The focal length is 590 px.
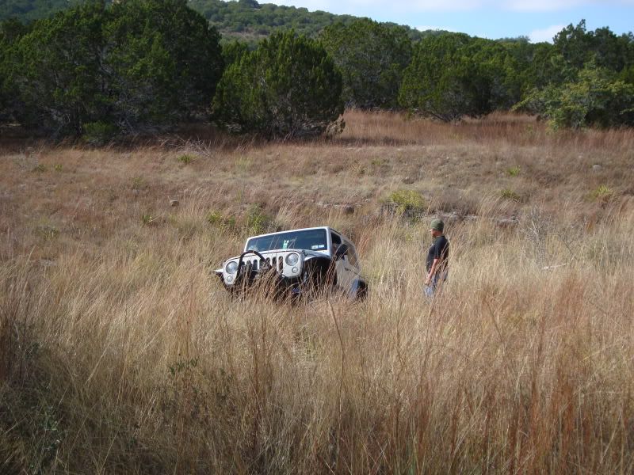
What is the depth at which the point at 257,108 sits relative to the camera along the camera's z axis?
19.9 meters

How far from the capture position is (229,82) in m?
20.7

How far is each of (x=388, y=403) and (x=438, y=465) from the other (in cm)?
44

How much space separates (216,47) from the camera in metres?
23.8

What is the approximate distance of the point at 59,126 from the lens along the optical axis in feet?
63.5

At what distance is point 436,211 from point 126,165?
27.4 feet

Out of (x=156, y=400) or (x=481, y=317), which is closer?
(x=156, y=400)

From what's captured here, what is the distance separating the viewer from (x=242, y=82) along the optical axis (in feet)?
66.7

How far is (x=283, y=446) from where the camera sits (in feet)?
9.13

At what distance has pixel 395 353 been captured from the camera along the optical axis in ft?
11.1

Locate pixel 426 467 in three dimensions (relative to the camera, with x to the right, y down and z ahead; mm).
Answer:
(475, 996, 2562)

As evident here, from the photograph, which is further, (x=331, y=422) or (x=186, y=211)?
(x=186, y=211)

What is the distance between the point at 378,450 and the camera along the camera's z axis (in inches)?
106

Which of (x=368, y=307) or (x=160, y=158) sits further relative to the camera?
(x=160, y=158)

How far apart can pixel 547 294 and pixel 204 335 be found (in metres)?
2.62

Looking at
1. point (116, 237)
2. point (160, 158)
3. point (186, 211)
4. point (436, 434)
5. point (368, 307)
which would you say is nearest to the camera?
point (436, 434)

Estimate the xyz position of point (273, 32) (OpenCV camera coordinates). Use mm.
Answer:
(-1611, -7642, 22094)

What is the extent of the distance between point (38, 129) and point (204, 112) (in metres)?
6.06

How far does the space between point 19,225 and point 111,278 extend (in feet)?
16.5

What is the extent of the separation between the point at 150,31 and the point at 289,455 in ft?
66.4

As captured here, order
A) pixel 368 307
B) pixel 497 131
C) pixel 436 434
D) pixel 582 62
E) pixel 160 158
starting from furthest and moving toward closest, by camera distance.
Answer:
pixel 582 62, pixel 497 131, pixel 160 158, pixel 368 307, pixel 436 434

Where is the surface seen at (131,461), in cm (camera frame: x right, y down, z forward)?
(-85, 103, 273)

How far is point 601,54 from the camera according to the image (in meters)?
29.5
